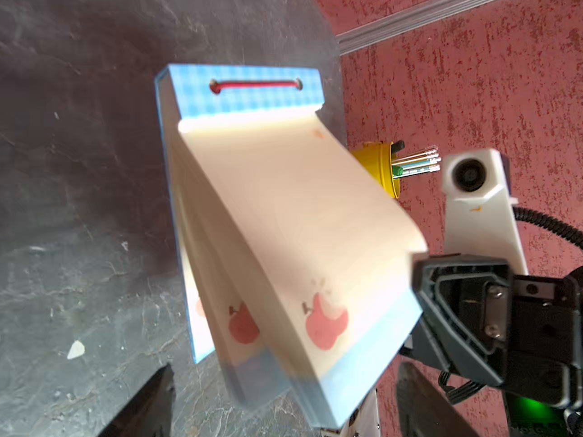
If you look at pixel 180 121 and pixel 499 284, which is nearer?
pixel 180 121

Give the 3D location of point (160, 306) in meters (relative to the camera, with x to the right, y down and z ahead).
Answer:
(-0.094, 0.058, 0.217)

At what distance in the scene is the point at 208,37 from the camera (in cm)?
28.8

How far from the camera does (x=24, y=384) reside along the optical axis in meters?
0.14

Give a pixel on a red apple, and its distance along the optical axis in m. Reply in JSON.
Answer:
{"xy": [324, 324], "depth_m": 0.110}

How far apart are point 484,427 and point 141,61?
2.754 feet

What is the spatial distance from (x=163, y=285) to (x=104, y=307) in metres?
0.04

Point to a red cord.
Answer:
(254, 85)

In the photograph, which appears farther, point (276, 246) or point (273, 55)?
point (273, 55)

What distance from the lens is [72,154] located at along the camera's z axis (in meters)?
0.17

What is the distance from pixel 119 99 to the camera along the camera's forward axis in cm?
19.9

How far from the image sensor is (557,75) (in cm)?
59.6

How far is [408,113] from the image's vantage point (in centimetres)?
71.7

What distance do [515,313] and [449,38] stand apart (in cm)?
69.9

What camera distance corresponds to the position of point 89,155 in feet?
0.59

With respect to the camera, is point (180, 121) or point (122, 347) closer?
point (180, 121)

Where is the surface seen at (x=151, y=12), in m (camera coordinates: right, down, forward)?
(-0.109, -0.150, 0.228)

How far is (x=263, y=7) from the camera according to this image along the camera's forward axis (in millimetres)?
393

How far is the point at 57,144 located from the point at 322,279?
16.0 centimetres
